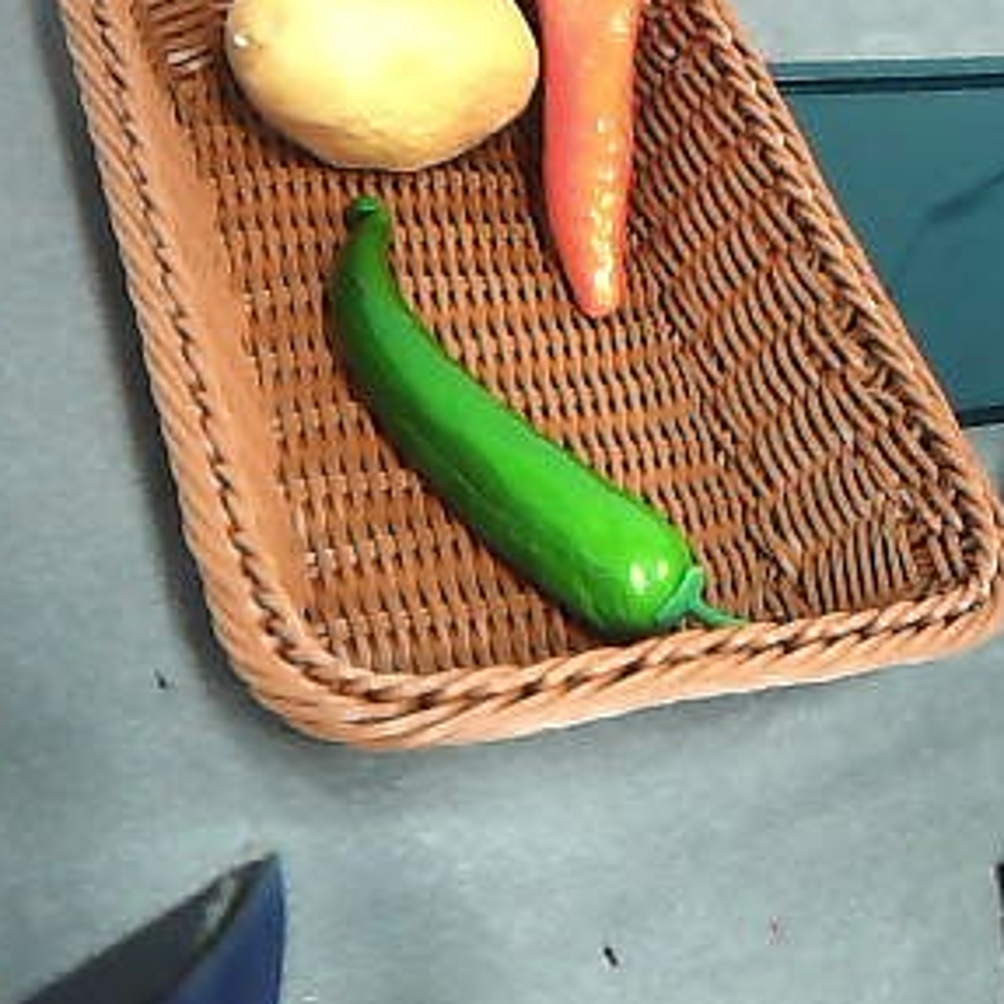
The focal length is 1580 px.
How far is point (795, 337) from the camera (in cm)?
43.4
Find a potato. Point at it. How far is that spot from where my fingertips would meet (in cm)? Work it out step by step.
Where the fingertips would meet: at (651, 903), depth ≈ 13.3 cm
Potato: at (386, 47), depth ≈ 42.2 cm
Forward = object depth - fingertip depth = 42.2 - 13.3 = 28.9 cm
Right of the fingertips ≈ -7.0 cm
Down from the fingertips ≈ -16.9 cm
Total distance = sqrt(forward^2 + right^2 + down^2) = sqrt(28.9^2 + (-7.0)^2 + (-16.9)^2) = 34.2 cm
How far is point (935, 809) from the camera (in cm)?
41.5
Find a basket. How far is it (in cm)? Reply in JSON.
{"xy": [208, 407], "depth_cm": 34.3}
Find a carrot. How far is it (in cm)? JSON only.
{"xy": [585, 75], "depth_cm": 45.7}
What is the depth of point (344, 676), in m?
0.313
